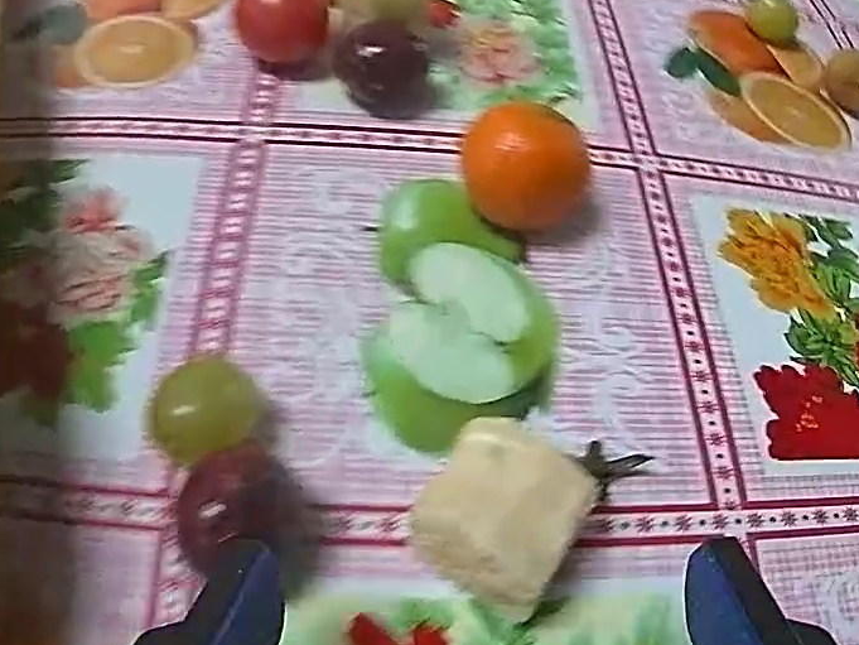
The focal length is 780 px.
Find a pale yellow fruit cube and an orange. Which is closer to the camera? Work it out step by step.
Pale yellow fruit cube: at (502, 511), depth ≈ 14.0 cm
Orange: at (525, 164), depth ≈ 19.8 cm
Compare the depths: 14.0 < 19.8
Closer: pale yellow fruit cube
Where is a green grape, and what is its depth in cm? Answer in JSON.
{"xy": [204, 404], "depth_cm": 15.3}
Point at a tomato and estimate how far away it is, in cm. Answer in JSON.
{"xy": [281, 15], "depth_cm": 22.5}
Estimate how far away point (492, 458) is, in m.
0.146
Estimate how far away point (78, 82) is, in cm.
22.6
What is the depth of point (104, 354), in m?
0.174
